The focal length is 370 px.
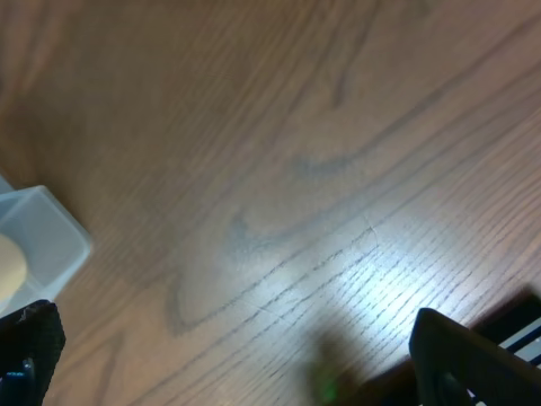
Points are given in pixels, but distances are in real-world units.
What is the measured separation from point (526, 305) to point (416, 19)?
0.22 m

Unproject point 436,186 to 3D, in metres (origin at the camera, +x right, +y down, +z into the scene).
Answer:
(0.116, -0.012, 0.271)

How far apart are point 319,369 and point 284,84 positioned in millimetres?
236

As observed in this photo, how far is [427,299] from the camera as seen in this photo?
297 millimetres

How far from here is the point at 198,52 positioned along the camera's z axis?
0.24 metres

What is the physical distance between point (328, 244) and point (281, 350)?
105mm

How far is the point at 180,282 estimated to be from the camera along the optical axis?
11.70 inches

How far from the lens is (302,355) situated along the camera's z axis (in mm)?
316

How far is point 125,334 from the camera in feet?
1.03

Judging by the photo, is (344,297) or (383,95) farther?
(344,297)

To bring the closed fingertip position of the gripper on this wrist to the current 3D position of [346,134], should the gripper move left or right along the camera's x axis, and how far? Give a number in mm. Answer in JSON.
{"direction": "right", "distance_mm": 62}

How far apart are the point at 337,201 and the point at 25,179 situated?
0.25 metres

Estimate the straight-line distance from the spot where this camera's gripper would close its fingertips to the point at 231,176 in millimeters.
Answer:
185

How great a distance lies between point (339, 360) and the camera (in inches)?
12.43

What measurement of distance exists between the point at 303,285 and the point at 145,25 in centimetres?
22.4

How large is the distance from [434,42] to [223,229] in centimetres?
19.1

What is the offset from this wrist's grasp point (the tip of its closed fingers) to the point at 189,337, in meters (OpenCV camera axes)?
(-0.060, 0.083, 0.219)

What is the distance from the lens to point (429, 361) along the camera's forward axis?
0.298ft

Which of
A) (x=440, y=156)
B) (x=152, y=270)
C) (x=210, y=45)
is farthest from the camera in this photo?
(x=152, y=270)

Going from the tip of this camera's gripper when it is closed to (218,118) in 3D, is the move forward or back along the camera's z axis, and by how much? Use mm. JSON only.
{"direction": "forward", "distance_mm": 164}

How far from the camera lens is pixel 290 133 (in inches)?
10.26

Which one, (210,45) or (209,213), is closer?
(210,45)

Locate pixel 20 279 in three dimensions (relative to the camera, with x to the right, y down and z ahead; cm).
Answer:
(-21.4, 6.5, 29.1)

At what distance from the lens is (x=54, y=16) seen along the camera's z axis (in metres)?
0.24

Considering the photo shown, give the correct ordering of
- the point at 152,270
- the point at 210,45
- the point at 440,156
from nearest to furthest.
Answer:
1. the point at 210,45
2. the point at 440,156
3. the point at 152,270

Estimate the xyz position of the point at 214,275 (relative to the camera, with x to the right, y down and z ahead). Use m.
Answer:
(-0.046, 0.059, 0.295)

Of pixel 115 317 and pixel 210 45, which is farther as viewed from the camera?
pixel 115 317
